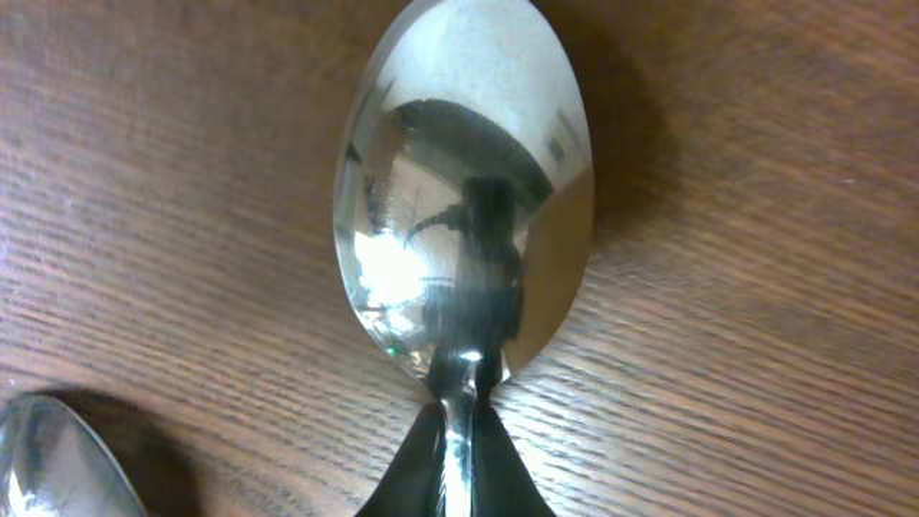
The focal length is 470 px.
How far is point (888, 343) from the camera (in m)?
0.094
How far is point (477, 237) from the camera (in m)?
0.077
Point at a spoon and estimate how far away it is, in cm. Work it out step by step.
Location: (464, 181)
Edge pixels: (339, 258), (585, 258)
Apparent size = 585 - 339 = 246 px
Real size ≈ 4.3 cm
Depth = focal length × real size / apparent size = 470 × 4.3 / 246 = 8.2 cm
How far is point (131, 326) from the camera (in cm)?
9.6
